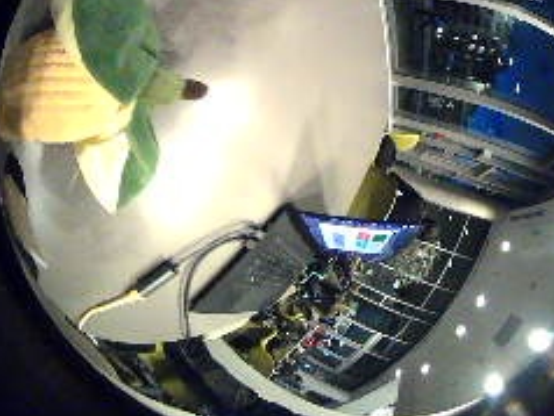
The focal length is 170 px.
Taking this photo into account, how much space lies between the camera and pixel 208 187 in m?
0.196

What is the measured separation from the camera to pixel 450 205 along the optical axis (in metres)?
2.871

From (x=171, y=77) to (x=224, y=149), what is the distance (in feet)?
0.357

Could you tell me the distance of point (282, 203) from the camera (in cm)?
32.5

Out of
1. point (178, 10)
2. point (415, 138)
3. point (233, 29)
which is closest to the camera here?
point (178, 10)

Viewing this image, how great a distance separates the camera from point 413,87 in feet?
4.553

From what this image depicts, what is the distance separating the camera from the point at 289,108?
0.680 feet

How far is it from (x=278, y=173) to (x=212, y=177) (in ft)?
0.351

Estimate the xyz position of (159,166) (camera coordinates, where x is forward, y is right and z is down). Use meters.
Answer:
(0.144, -0.108, -0.028)

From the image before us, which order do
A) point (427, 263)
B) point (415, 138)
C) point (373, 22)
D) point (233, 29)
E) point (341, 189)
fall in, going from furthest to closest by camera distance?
point (427, 263) > point (415, 138) > point (341, 189) > point (373, 22) > point (233, 29)

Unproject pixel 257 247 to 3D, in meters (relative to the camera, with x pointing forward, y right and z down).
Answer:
(0.307, -0.033, 0.067)

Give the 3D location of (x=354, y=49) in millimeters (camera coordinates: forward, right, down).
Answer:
(218, 150, -298)

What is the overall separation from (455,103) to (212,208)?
12.313 ft

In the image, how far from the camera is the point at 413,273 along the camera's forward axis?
140.87 inches

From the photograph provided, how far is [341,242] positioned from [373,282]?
5142 millimetres

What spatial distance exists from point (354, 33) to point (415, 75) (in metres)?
2.287

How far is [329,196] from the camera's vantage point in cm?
48.3

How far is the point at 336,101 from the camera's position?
270 millimetres

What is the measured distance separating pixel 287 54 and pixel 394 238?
1.142 feet

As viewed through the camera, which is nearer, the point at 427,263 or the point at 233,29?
the point at 233,29

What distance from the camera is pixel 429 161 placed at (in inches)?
104.49

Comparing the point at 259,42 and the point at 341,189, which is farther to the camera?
the point at 341,189

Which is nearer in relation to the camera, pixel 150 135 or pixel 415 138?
pixel 150 135
